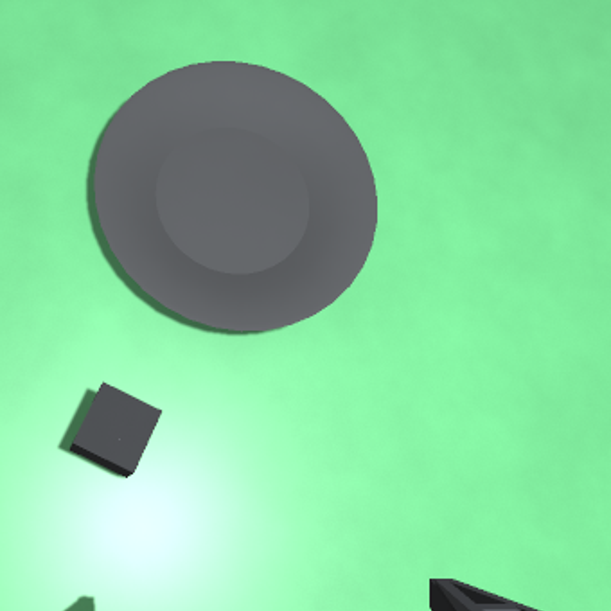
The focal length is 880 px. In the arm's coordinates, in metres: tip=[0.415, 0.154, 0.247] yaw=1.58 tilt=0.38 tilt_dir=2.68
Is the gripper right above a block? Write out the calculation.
Block: pixel (115, 430)
Going straight down, the gripper lands at: (85, 562)
Offset right in the image ≈ 0.007 m
Offset up in the image ≈ 0.053 m
Image right, in the arm's axes = (cos(yaw), sin(yaw)) = (cos(1.58), sin(1.58)) = (-0.009, 1.000)
Image up, in the arm's axes = (-sin(yaw), cos(yaw)) = (-1.000, -0.009)
Move = offset right * image right + offset up * image up = 0.007 * (-0.009, 1.000) + 0.053 * (-1.000, -0.009) = (-0.053, 0.007) m
Target = tip + move = (0.415, 0.154) + (-0.053, 0.007) = (0.362, 0.161) m
Length of the move = sqrt((-0.053)^2 + 0.007^2) = 0.053 m
Lined up (within 0.02 m)? 0.053 >= 0.02, so no
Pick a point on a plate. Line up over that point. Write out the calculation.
Plate: pixel (236, 196)
Going straight down, the gripper lands at: (85, 562)
Offset right in the image ≈ 0.067 m
Offset up in the image ≈ 0.173 m
Image right, in the arm's axes = (cos(yaw), sin(yaw)) = (cos(1.58), sin(1.58)) = (-0.009, 1.000)
Image up, in the arm's axes = (-sin(yaw), cos(yaw)) = (-1.000, -0.009)
Move = offset right * image right + offset up * image up = 0.067 * (-0.009, 1.000) + 0.173 * (-1.000, -0.009) = (-0.174, 0.065) m
Target = tip + move = (0.415, 0.154) + (-0.174, 0.065) = (0.241, 0.219) m
Length of the move = sqrt((-0.174)^2 + 0.065^2) = 0.186 m
Lined up before moving (within 0.02 m)? 0.186 >= 0.02, so no
